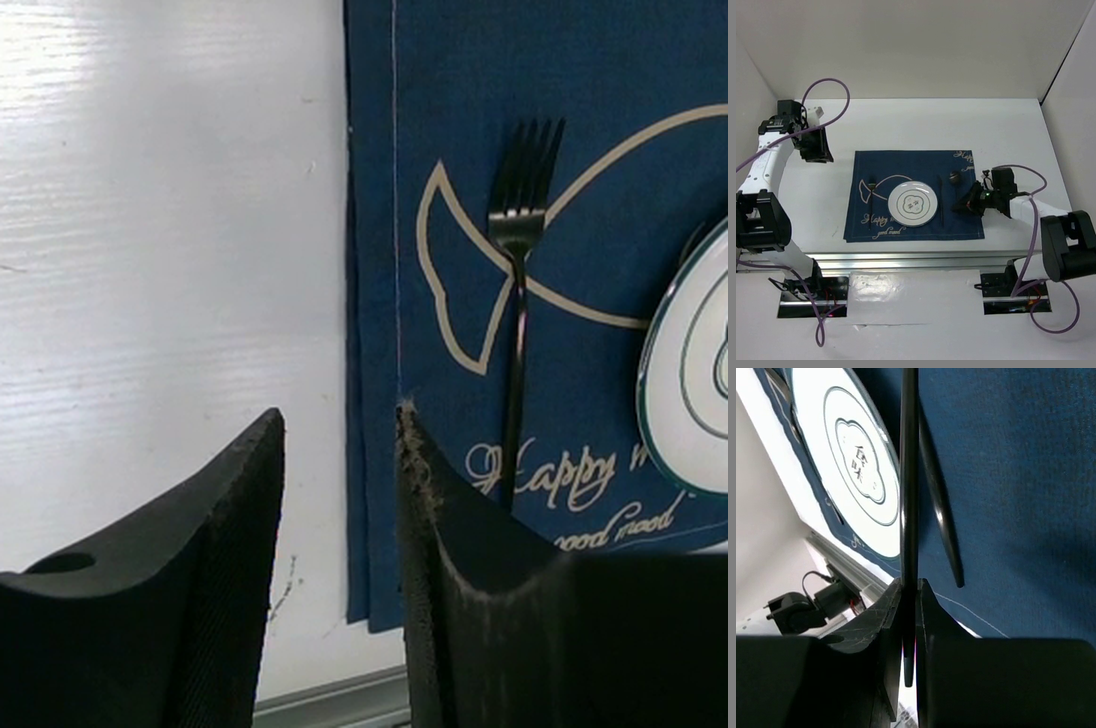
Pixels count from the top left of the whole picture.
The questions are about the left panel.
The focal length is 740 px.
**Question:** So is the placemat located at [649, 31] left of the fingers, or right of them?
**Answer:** right

